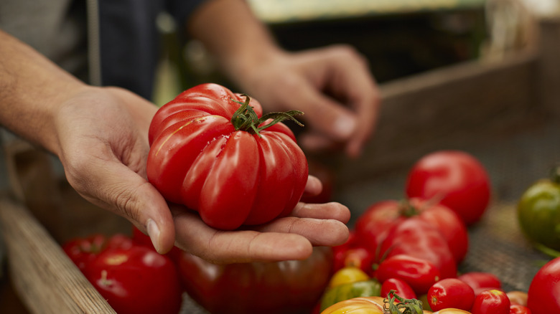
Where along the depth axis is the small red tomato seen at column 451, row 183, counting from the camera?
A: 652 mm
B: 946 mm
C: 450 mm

A

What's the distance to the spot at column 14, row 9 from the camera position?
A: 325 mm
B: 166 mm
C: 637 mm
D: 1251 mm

C

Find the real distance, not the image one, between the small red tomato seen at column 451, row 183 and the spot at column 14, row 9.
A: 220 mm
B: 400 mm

B

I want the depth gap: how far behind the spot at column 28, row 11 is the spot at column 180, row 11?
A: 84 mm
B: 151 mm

B

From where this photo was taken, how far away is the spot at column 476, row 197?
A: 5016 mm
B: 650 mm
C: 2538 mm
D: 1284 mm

B

